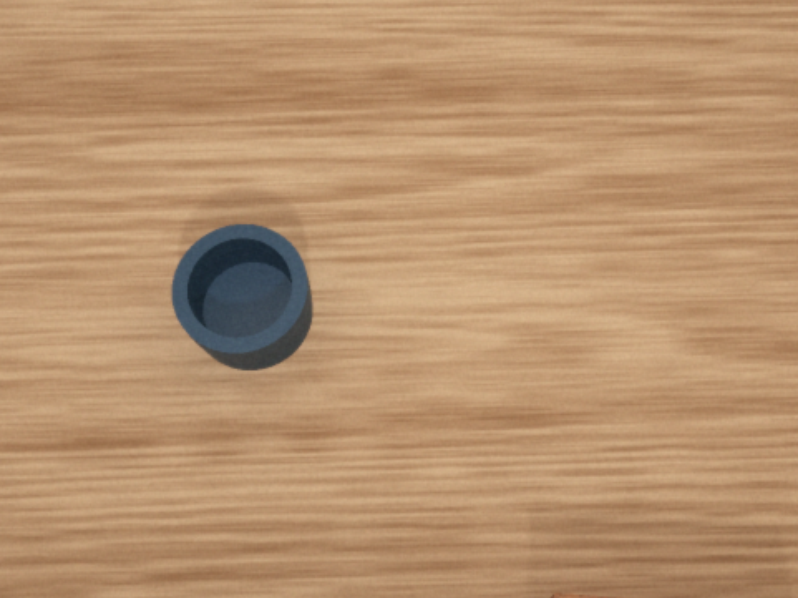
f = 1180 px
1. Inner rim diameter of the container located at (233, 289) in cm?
2.6
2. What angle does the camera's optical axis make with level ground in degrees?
71
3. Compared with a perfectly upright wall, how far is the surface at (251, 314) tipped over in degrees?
90
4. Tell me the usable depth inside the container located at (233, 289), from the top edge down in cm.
1.6
